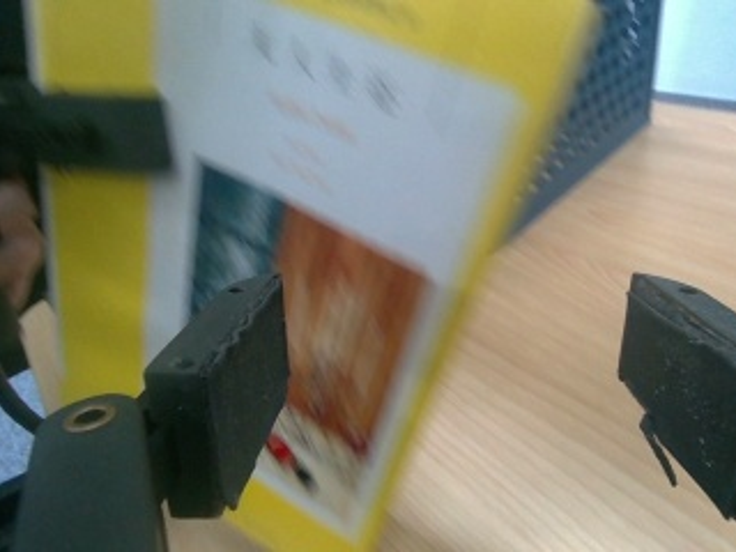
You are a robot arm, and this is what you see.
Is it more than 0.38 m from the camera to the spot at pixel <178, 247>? nope
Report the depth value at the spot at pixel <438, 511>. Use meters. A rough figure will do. Approximately 0.23 m.
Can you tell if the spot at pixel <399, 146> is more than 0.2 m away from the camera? nope
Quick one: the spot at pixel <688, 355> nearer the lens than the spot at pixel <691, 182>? yep
